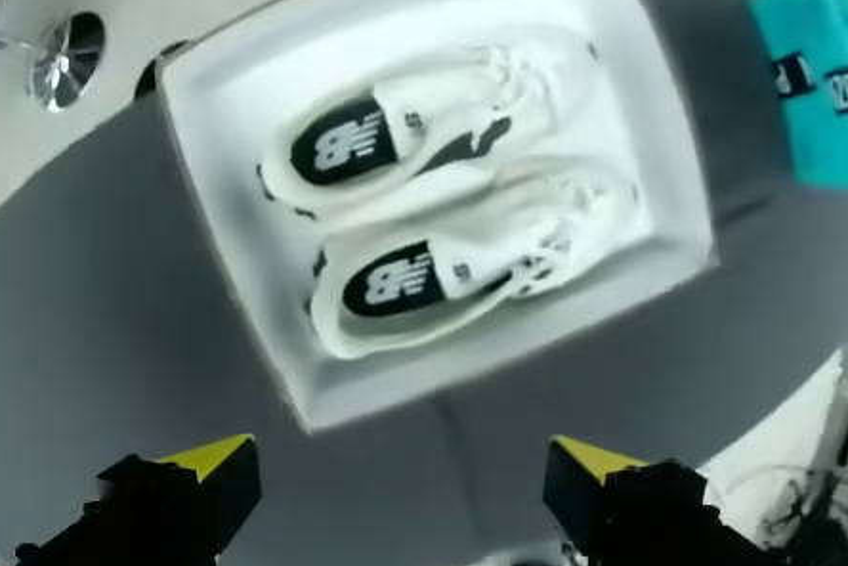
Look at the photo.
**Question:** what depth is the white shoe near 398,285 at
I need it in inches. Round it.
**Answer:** 13 in.

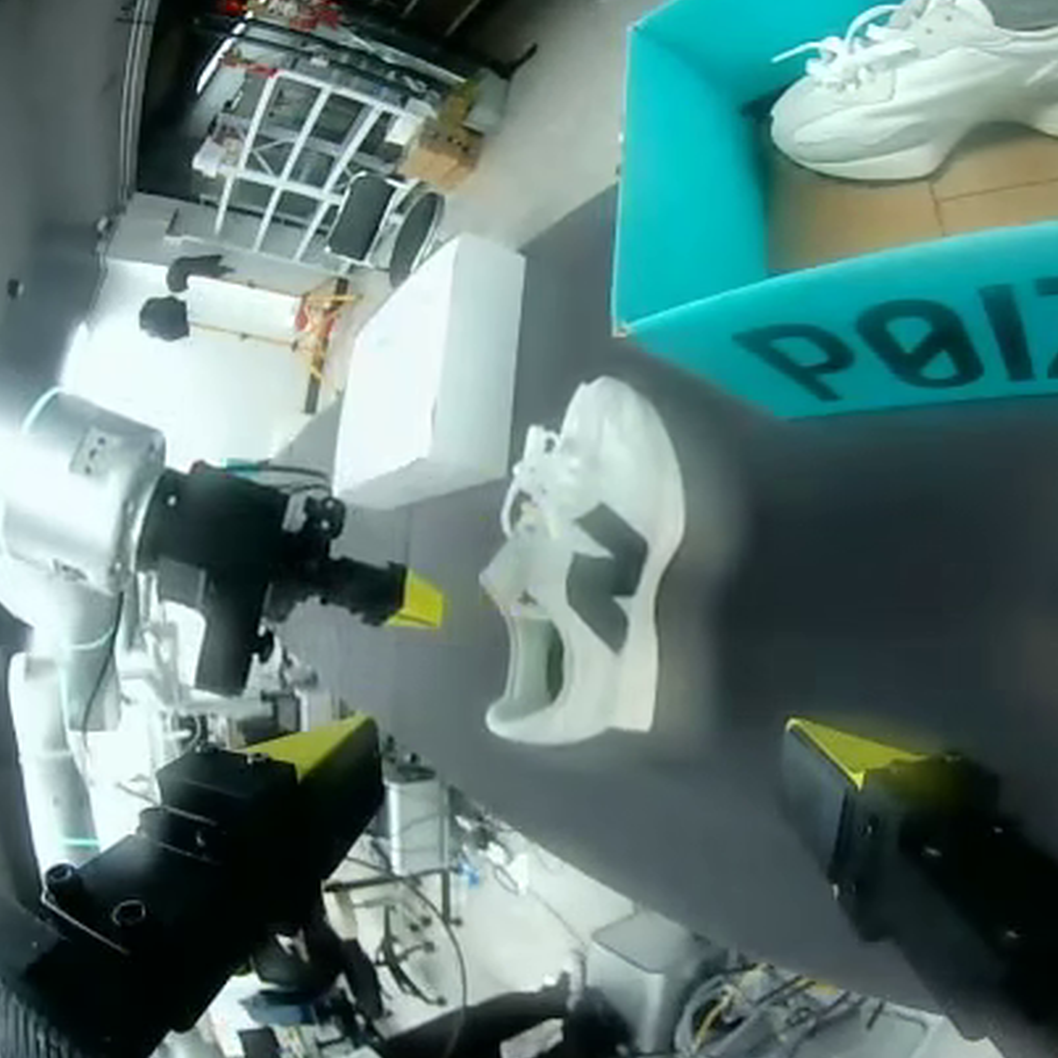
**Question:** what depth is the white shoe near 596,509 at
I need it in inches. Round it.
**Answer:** 16 in.

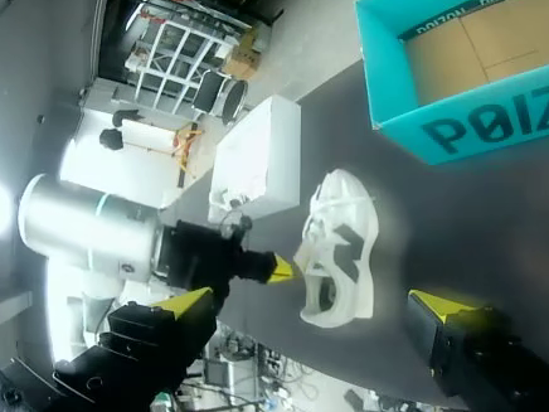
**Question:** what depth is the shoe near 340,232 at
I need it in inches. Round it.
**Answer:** 17 in.

